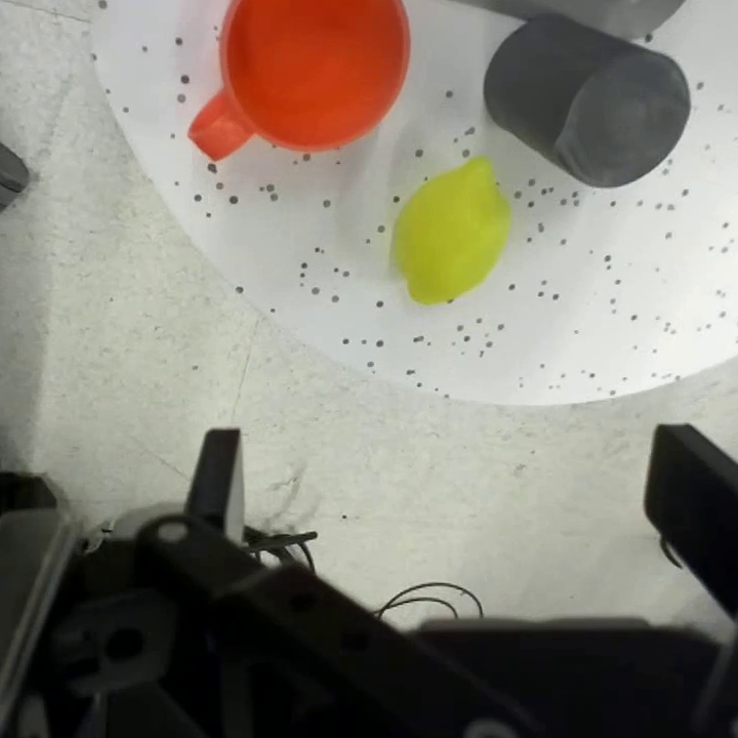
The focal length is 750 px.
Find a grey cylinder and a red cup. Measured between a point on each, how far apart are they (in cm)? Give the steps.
Grey cylinder: pixel (579, 99), depth ~ 22.3 cm
Red cup: pixel (315, 73), depth ~ 23.8 cm
Gap in the image plane ~ 8.0 cm
Depth gap = 23.8 - 22.3 = 1.5 cm
Straight-line distance = sqrt(gap in the image plane**2 + depth gap**2) = sqrt(8.0**2 + 1.5**2) = 8.1 cm
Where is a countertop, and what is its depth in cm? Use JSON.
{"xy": [630, 332], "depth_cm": 35.0}
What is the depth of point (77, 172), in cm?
76.8
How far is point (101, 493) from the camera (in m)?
0.98
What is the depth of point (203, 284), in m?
0.86
